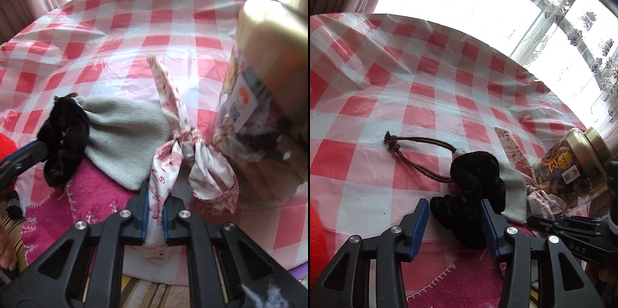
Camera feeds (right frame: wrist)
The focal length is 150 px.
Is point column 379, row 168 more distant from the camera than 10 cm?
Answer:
Yes
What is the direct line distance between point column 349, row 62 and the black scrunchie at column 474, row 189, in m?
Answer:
~0.313 m
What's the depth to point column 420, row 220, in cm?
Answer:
Maybe 8.6 cm.
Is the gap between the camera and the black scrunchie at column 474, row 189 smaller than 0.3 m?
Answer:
Yes
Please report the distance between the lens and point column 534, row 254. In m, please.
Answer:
0.060 m, roughly.
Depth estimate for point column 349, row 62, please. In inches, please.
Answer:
It's about 6.8 in away.
